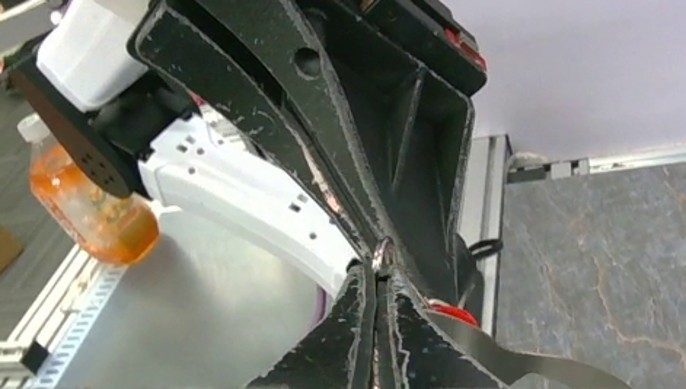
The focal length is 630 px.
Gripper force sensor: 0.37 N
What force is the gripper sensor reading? 0.37 N
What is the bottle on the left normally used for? Holding a drink
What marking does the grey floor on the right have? It has thin, light brownish veins like those in marble.
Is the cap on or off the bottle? The cap is on the bottle.
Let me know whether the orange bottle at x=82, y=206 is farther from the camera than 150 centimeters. Nope.
